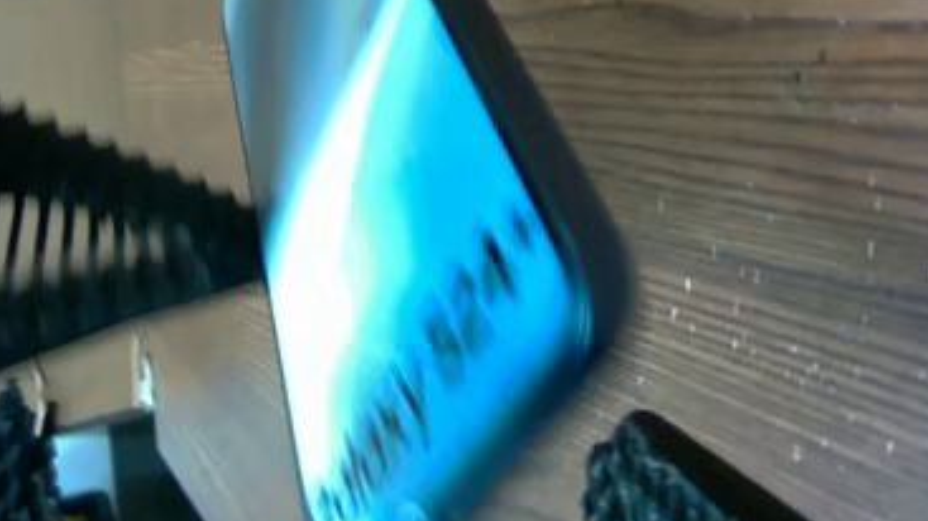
- The gripper must shift which way to line up with the phone, left or right?
a. left
b. right
- b.
- Along the tool's pointing axis, how far past the tip is the phone?
- 1.0 cm.
